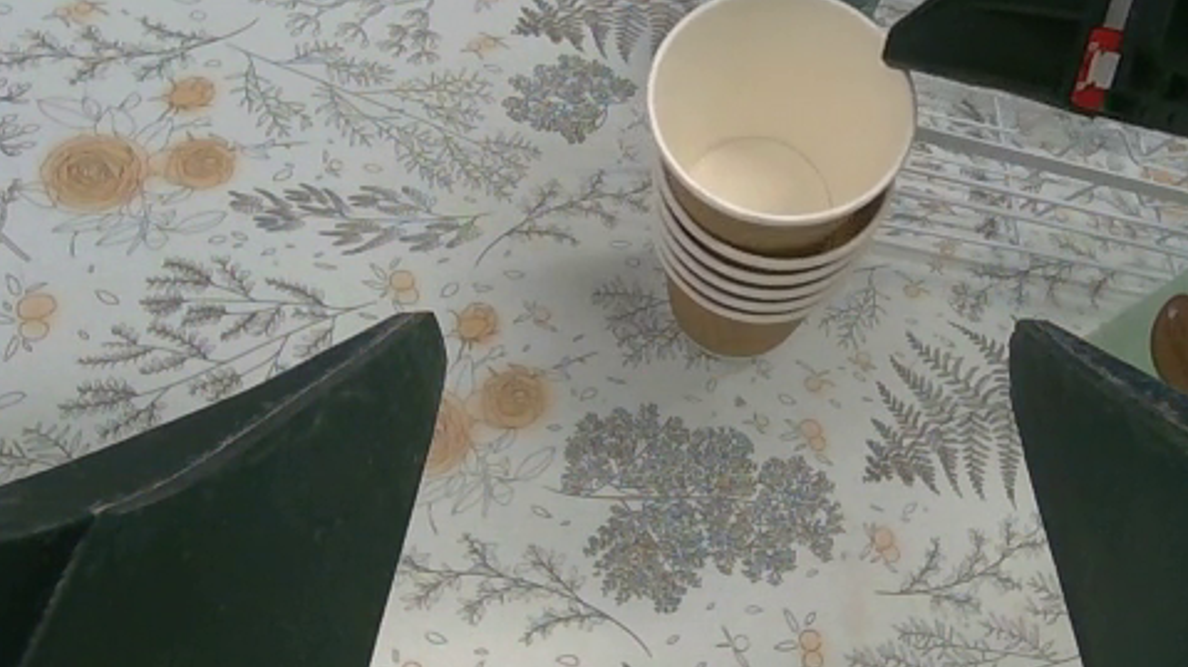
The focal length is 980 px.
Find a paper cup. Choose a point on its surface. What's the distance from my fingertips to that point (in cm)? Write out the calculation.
Where the fingertips would meet: pixel (723, 342), depth ≈ 14.9 cm
Paper cup: pixel (782, 115), depth ≈ 35.7 cm
Ahead = object depth − fingertip depth = 35.7 − 14.9 = 20.8 cm
Right of the fingertips ≈ 2.0 cm
Down from the fingertips ≈ -5.8 cm
Straight-line distance = √(ahead² + right² + down²) = √(20.8² + 2.0² + (-5.8)²) = 21.7 cm
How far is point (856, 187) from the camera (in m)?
0.344
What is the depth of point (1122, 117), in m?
0.253
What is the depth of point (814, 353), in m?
0.492
